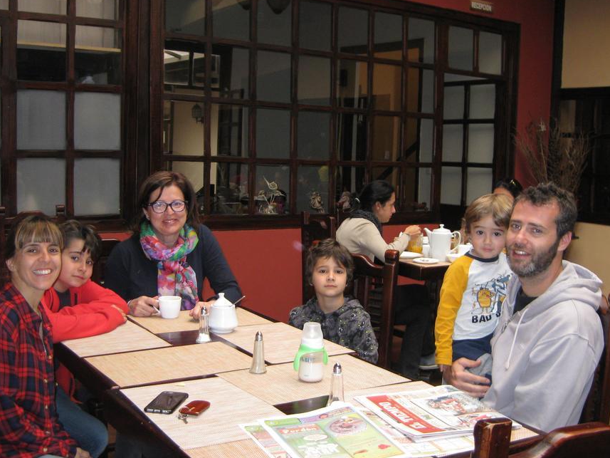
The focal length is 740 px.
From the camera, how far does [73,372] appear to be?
7.35 ft

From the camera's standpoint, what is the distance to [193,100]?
4.81 m

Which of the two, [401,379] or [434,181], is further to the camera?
[434,181]

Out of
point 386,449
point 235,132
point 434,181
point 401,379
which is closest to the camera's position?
point 386,449

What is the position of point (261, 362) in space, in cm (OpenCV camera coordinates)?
(-12, 38, 208)

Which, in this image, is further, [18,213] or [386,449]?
[18,213]

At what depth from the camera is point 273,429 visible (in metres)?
1.59

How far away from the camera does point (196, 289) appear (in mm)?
3194

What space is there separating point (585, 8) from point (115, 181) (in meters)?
4.52

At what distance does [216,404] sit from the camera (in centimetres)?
178

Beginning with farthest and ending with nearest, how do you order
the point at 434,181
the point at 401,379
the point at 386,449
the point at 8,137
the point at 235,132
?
the point at 434,181 > the point at 235,132 > the point at 8,137 > the point at 401,379 > the point at 386,449

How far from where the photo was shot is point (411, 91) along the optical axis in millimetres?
5885

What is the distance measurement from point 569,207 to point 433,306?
9.46 ft

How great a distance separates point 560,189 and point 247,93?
324 centimetres

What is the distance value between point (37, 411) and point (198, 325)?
83 centimetres

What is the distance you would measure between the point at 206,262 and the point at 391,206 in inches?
61.3

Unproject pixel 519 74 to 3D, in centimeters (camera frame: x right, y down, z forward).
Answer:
(188, -136, 654)

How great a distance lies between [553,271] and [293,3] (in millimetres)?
3585

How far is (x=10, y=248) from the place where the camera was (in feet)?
6.85

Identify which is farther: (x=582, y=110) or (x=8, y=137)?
(x=582, y=110)

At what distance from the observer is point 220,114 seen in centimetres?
494

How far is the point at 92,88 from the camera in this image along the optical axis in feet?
14.5

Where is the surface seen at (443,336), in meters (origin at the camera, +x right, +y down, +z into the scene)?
(0.52, 0.40, 2.78)
